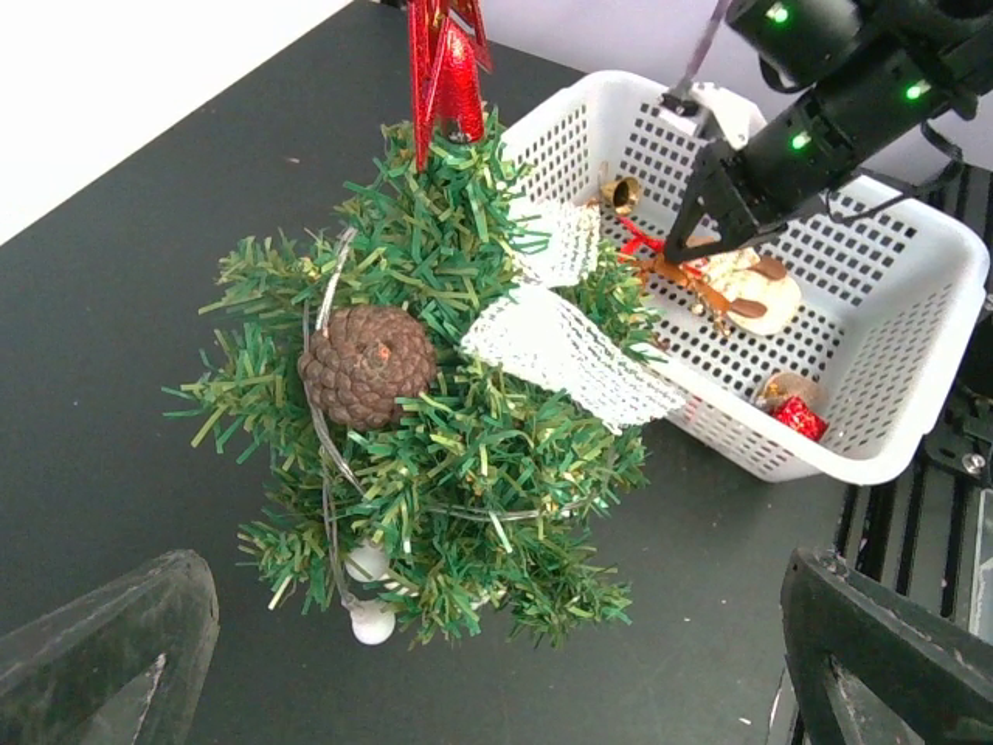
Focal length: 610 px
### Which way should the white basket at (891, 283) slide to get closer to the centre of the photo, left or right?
Left.

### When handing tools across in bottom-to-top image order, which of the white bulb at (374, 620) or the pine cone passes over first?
The white bulb.

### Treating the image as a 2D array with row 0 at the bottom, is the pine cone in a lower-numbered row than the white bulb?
No.

